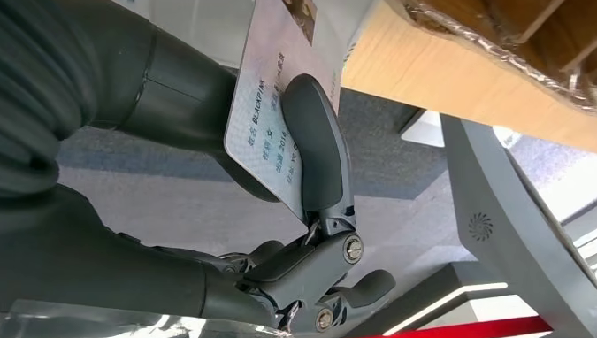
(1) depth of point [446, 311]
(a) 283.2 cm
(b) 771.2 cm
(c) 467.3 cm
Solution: (a) 283.2 cm
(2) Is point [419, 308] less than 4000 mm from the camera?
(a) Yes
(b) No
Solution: (a) Yes
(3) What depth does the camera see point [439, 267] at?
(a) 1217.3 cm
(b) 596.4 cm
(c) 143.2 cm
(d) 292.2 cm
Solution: (d) 292.2 cm
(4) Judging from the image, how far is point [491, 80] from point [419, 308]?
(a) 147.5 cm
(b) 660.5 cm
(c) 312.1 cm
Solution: (c) 312.1 cm
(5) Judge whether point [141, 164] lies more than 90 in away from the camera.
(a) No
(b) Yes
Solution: (a) No
